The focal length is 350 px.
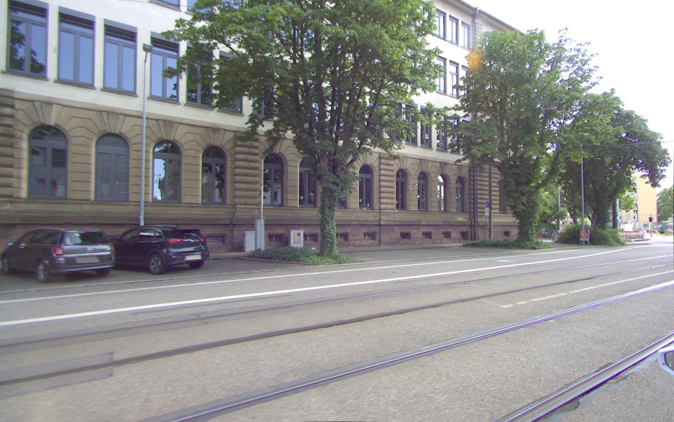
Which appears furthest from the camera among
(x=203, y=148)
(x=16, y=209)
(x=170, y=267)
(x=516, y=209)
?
(x=516, y=209)

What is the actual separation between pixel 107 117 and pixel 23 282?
8.40 meters

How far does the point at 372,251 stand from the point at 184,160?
10.8 m

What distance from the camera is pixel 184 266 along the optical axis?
12.7 metres

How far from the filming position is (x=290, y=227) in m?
20.1

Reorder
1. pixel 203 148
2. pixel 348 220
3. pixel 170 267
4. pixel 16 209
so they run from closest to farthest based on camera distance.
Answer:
pixel 170 267
pixel 16 209
pixel 203 148
pixel 348 220

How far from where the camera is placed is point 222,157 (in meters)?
18.6

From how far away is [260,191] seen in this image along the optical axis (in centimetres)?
1661

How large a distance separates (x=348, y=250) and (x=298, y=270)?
8.46 metres

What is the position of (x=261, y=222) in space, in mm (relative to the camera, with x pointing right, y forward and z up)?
(-3753, 16645, -387)

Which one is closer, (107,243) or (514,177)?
(107,243)

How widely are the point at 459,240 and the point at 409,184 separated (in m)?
6.70

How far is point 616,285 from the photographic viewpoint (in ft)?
27.7

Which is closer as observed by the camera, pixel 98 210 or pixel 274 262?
pixel 274 262

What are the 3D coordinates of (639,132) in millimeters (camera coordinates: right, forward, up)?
(23756, 27353, 6166)

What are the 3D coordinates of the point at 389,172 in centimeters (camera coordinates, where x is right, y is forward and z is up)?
(354, 2452, 277)

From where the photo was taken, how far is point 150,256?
37.1 ft

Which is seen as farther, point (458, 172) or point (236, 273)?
point (458, 172)

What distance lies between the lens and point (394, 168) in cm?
2497

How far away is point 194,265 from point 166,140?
766 centimetres

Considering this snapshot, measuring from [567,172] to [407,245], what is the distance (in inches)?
843

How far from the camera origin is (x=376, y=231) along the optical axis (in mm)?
23607

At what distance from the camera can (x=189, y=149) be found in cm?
1733
